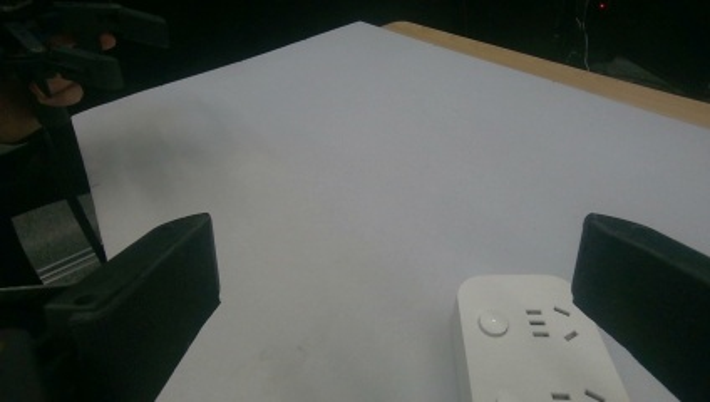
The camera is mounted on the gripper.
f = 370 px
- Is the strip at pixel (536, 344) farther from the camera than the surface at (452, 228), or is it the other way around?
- The surface at (452, 228)
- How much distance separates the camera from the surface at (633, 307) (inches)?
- 2.9 inches
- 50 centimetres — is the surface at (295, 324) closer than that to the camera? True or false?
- True
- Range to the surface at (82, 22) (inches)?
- 12.1 inches
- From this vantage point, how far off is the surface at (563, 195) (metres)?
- 0.303 metres
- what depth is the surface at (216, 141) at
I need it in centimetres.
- 41.0 centimetres
